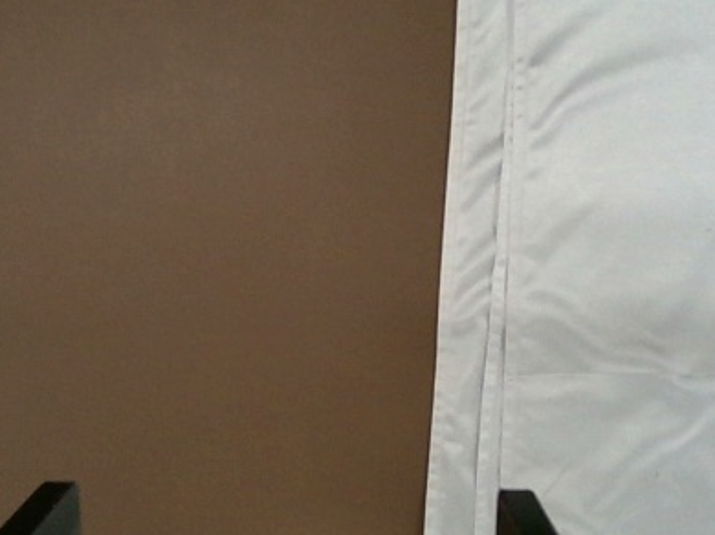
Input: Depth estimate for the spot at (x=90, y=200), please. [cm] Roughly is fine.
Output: Approx. 60cm.
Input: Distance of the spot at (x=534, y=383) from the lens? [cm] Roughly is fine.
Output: Approx. 61cm.
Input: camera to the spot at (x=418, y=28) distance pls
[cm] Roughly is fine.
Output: Approx. 57cm.
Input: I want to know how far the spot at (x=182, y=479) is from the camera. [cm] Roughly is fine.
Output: Approx. 64cm.
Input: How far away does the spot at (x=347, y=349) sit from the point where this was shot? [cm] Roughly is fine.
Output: Approx. 61cm.
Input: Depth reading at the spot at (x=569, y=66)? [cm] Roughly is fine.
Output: Approx. 57cm.
